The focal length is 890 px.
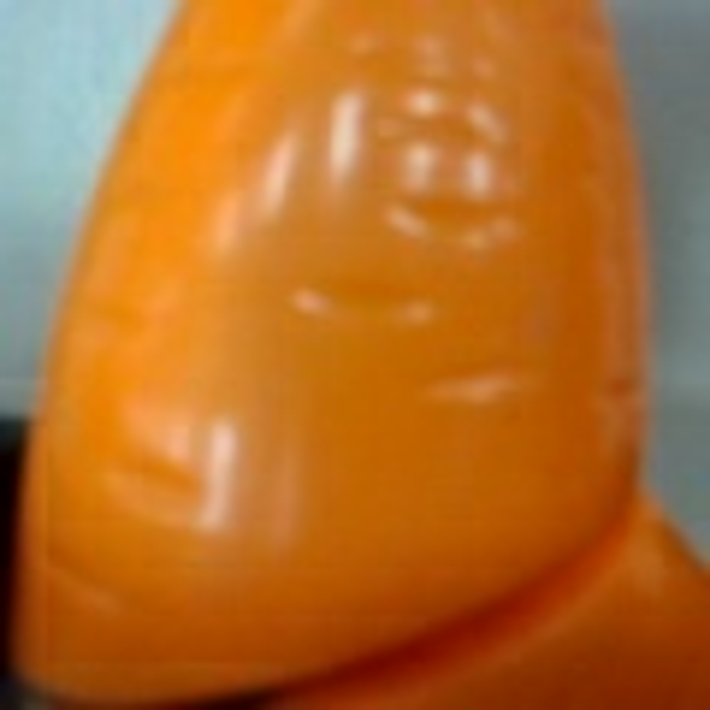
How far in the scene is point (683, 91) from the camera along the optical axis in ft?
0.244

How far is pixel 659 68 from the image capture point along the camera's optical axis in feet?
0.241

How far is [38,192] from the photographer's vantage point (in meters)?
0.075

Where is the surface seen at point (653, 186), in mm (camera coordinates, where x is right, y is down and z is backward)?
(23, -17, -76)

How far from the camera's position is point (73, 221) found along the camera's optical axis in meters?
0.076

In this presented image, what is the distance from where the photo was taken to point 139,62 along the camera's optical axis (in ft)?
0.238

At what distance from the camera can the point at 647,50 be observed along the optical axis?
7.3cm

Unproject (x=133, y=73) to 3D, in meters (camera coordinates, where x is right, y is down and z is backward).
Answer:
(-0.020, -0.025, -0.073)

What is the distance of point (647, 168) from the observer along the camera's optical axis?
0.076 meters

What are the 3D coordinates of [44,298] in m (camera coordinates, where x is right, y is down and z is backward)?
(-0.029, -0.007, -0.078)

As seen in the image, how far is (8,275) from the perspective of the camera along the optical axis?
0.253 feet

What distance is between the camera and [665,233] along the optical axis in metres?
0.076
